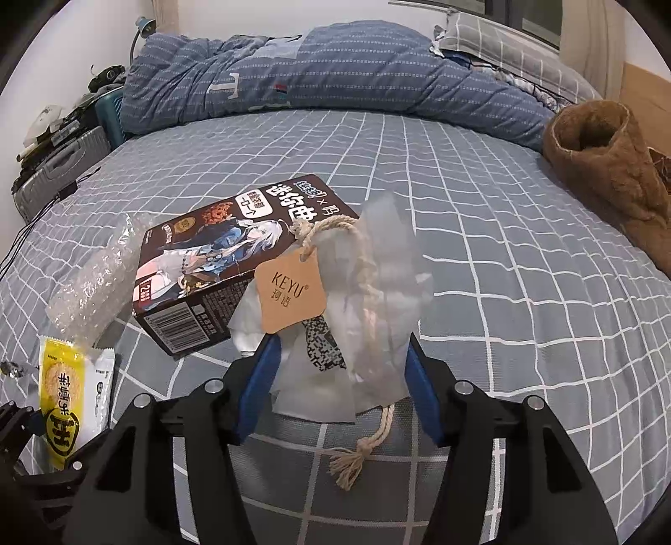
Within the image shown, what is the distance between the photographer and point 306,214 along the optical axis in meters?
0.16

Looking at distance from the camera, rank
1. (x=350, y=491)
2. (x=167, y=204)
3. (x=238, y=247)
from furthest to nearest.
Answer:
(x=167, y=204)
(x=238, y=247)
(x=350, y=491)

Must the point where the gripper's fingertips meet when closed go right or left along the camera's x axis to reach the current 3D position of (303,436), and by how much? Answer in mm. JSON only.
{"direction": "left", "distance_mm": 20}

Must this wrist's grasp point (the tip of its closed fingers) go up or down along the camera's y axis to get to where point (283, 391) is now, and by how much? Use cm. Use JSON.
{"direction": "down", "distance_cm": 2.1}

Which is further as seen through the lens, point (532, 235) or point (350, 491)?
point (532, 235)

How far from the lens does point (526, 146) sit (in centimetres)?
53.3

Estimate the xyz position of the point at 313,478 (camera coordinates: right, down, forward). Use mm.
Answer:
(-13, 100, 96)

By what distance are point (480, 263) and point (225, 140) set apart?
540 mm

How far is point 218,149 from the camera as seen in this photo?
1.391ft

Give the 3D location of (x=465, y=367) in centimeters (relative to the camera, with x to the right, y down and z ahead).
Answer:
(7.5, 5.7, 13.6)

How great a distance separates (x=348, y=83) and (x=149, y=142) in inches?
24.77

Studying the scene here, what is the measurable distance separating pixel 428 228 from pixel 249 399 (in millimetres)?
210

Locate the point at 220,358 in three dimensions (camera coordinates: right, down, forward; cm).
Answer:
(-7.4, 5.2, 14.1)

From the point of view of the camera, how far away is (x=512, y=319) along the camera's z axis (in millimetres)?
157

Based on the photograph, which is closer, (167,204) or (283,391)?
(283,391)

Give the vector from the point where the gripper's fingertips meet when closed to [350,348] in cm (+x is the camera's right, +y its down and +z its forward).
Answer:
(0.3, -0.7, -3.0)

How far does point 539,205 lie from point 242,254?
1.282 ft

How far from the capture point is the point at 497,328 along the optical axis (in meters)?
0.15

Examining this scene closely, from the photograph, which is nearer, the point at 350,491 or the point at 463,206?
the point at 350,491

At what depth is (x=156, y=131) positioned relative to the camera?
0.66 m

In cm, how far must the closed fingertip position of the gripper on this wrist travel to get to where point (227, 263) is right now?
7.5

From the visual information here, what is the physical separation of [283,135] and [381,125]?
0.737ft

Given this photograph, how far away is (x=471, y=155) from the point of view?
1.367 ft

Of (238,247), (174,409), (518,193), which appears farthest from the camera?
(518,193)

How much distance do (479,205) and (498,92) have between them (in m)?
0.52

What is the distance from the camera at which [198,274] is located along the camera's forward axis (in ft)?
0.41

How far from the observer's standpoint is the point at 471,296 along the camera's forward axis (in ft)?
0.56
